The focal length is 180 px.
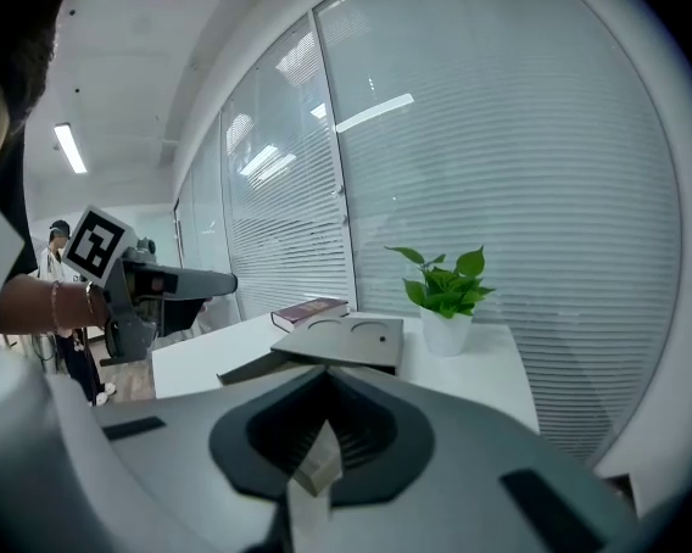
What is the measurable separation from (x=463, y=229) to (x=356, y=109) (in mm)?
537

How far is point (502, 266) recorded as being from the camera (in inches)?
15.38

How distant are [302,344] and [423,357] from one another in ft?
0.785

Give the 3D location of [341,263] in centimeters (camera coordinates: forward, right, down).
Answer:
(66.5, -1.5, -4.7)

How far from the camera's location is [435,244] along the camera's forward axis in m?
0.480

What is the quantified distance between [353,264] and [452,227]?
331 millimetres

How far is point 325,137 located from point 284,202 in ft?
1.117

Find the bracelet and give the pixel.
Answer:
[52,303]

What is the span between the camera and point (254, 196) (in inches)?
36.61

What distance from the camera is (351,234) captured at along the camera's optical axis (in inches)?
24.57

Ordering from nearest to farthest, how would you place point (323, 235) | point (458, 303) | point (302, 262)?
point (458, 303)
point (323, 235)
point (302, 262)

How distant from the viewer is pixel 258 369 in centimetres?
29.2

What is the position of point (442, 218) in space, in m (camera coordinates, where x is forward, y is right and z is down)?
(0.456, 0.262, -0.155)

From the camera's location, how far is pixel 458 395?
0.727ft

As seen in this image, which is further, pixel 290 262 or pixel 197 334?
pixel 197 334

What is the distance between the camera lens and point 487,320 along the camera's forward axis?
0.412 metres

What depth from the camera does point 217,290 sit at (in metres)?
0.181

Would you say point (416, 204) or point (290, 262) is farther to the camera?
point (290, 262)
